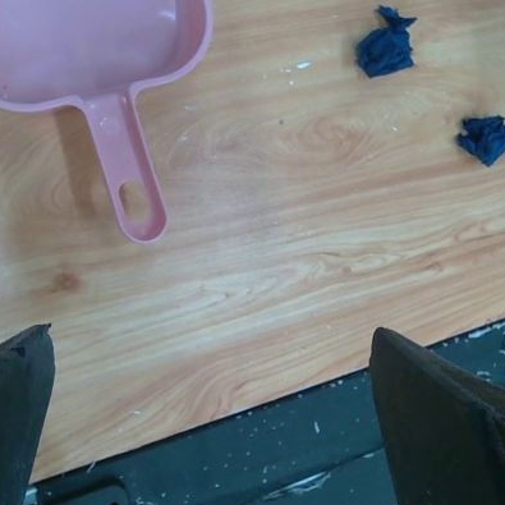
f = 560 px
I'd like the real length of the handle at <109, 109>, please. It comes to about 0.083 m.
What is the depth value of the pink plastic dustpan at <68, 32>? Approximately 0.303 m.
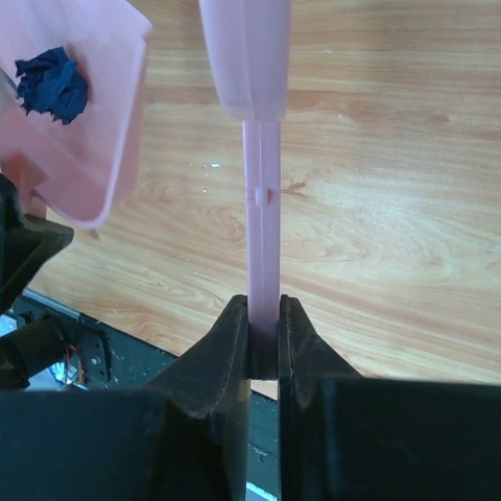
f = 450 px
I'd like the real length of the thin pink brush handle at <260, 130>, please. It comes to about 0.059 m.
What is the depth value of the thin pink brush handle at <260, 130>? Approximately 0.105 m.
